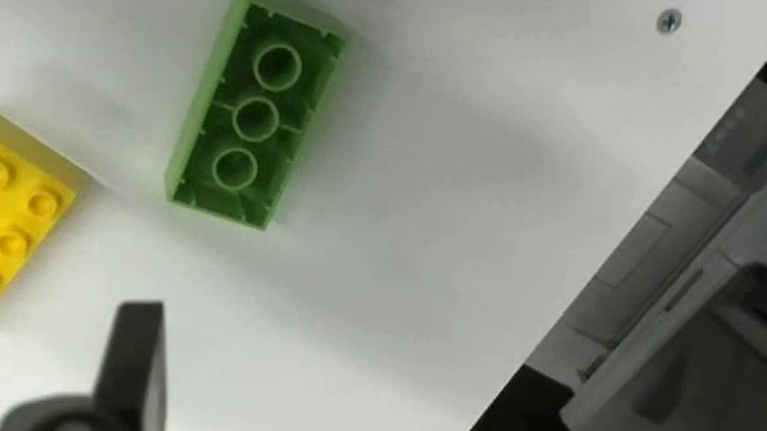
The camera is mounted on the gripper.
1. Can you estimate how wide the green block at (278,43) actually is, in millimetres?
35 mm
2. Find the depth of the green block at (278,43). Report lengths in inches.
10 in
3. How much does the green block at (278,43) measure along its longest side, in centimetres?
7 cm
